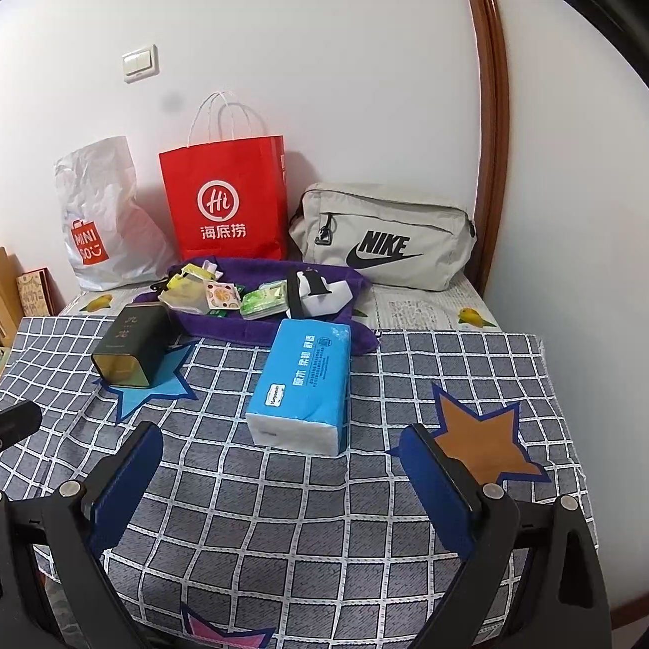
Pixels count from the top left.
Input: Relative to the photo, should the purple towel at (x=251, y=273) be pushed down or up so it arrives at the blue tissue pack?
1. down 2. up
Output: 1
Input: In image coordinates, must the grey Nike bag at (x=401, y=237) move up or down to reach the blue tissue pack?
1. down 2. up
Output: 1
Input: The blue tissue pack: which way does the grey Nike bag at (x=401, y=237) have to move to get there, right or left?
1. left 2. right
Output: 1
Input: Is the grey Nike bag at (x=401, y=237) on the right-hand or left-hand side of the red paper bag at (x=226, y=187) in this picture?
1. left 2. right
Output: 2
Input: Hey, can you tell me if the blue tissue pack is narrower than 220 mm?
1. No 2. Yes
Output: 2
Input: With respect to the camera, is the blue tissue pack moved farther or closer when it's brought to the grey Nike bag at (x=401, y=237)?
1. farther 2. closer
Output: 1
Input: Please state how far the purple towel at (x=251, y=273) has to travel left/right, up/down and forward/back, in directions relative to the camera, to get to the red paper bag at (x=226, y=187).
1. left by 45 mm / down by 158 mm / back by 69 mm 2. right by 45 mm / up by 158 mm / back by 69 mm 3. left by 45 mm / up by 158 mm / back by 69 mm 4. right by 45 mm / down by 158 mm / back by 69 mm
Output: 3
